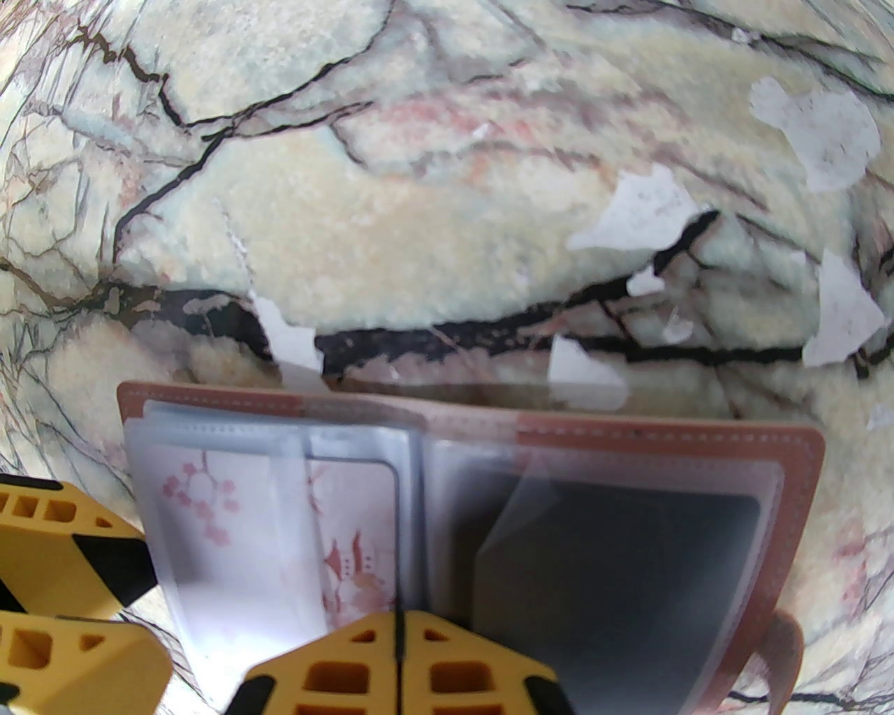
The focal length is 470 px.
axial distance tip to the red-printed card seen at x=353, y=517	0.007 m.
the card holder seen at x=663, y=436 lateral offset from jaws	0.039 m to the right.
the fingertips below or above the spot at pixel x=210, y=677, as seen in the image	Above.
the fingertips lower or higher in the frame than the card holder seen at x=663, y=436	Lower.
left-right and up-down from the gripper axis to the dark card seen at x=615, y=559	0.034 m to the right, 0.022 m up.
